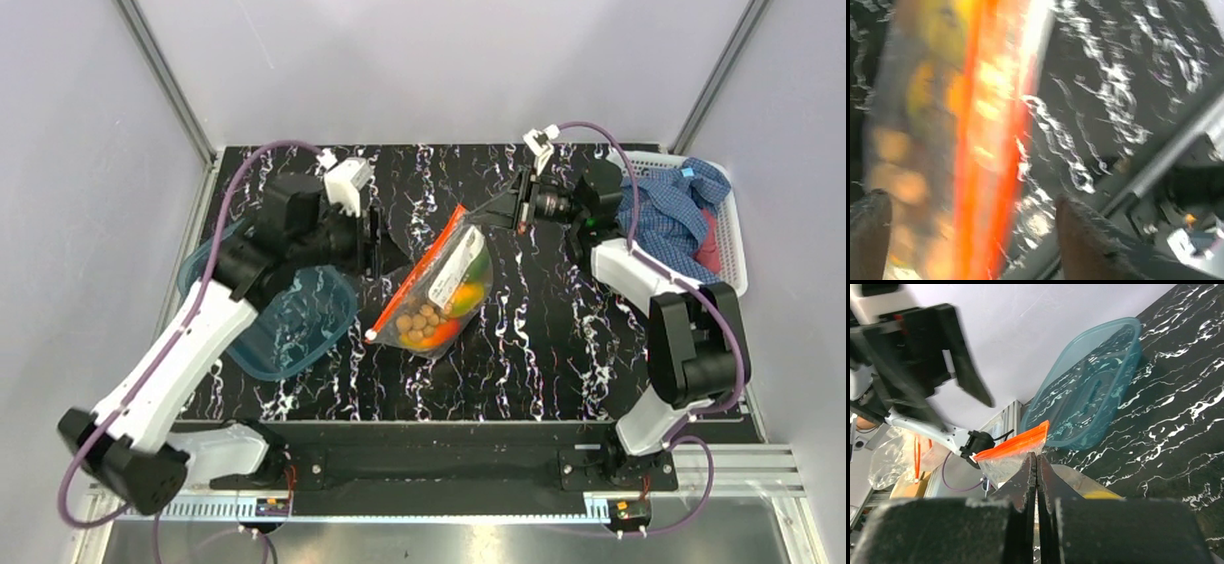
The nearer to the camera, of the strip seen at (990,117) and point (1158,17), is the strip seen at (990,117).
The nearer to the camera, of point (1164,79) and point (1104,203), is point (1104,203).
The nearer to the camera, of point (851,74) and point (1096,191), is point (851,74).
